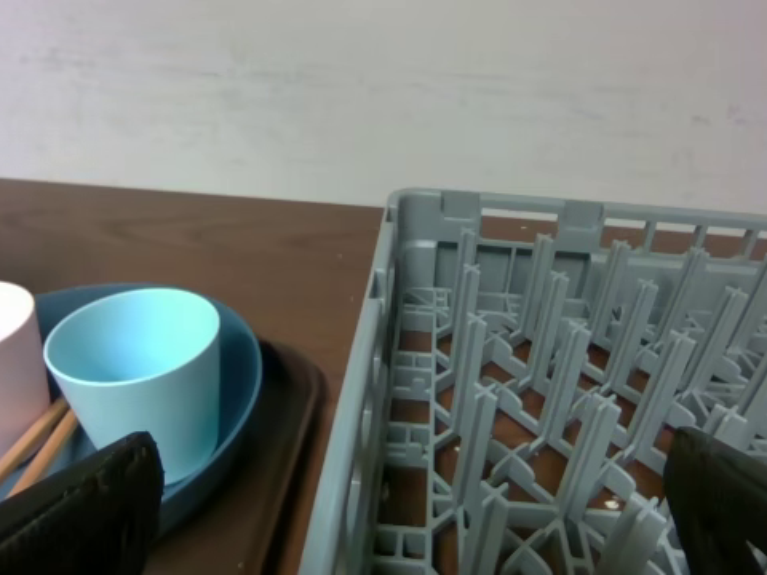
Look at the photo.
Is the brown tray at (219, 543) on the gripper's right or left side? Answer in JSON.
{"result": "left"}
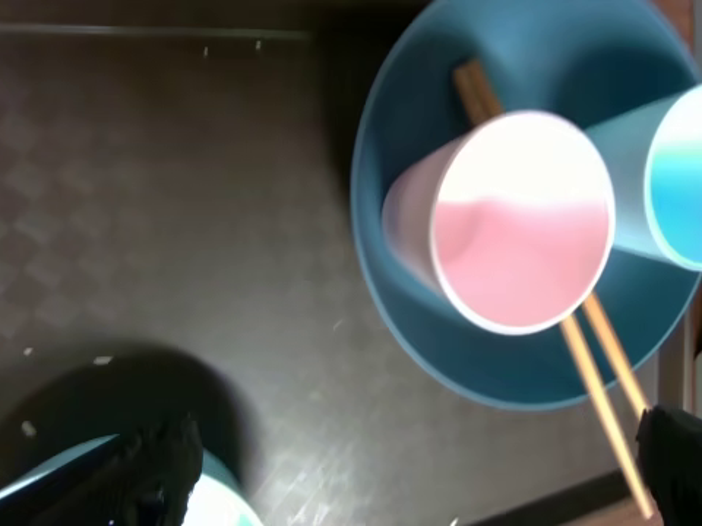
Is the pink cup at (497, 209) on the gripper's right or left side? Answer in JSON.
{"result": "right"}
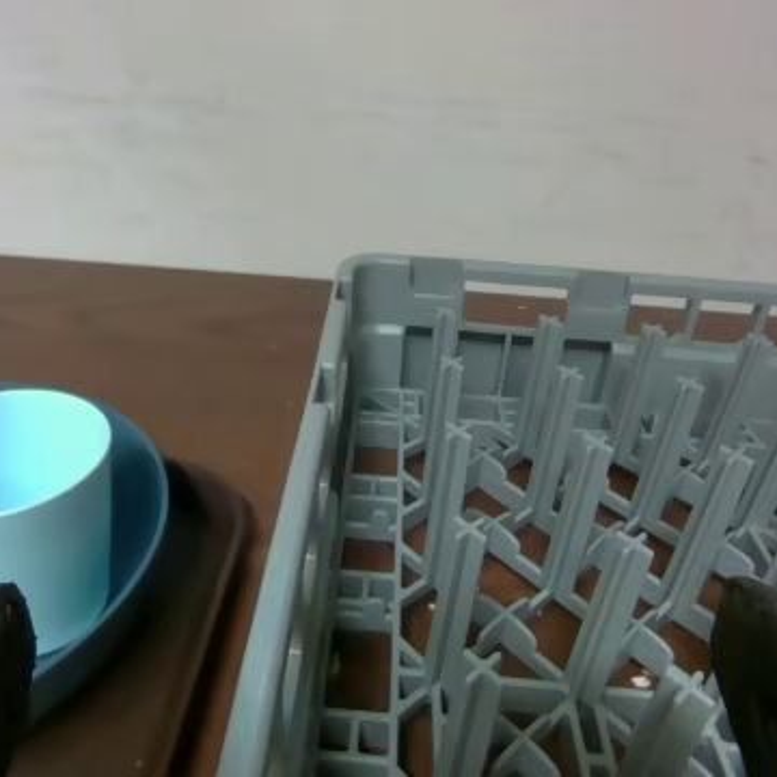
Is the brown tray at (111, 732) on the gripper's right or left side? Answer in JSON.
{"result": "left"}
